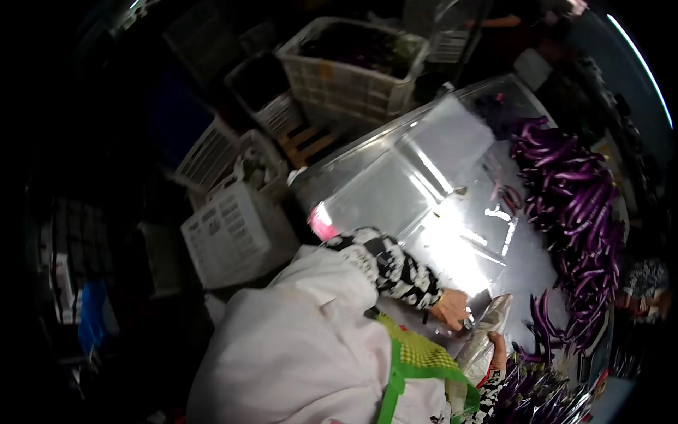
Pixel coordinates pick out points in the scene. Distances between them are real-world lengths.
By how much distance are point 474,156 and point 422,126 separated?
0.608 feet

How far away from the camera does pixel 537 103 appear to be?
2.062ft

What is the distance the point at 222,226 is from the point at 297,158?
73.8 cm

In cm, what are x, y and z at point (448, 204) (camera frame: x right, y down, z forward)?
(26.0, -2.0, 54.5)

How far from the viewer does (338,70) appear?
73.2 cm

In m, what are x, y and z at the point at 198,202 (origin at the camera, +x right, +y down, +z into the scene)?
(-0.990, -0.062, 1.158)

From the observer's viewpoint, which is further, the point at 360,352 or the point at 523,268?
the point at 523,268

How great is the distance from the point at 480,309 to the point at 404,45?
1.158 metres

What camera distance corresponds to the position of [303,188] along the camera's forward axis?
56.3 centimetres

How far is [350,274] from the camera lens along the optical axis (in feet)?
0.729

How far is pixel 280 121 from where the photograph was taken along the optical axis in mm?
1297

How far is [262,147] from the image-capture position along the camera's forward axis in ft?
3.914

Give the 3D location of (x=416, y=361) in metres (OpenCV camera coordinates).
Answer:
(0.080, 0.184, 0.211)

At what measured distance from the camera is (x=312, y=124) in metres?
1.314

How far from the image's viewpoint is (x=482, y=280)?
1.677 feet

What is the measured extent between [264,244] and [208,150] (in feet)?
2.113

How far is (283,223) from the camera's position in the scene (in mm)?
1307

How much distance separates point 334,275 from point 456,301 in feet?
1.133

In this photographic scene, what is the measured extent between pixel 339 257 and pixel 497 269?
0.524 m

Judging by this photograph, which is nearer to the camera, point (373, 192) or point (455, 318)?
point (455, 318)

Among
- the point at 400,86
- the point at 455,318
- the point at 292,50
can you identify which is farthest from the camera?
the point at 292,50

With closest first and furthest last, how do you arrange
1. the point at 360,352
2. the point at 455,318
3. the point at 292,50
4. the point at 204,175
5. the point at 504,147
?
the point at 360,352, the point at 455,318, the point at 504,147, the point at 292,50, the point at 204,175

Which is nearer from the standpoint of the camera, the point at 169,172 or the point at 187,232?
the point at 187,232
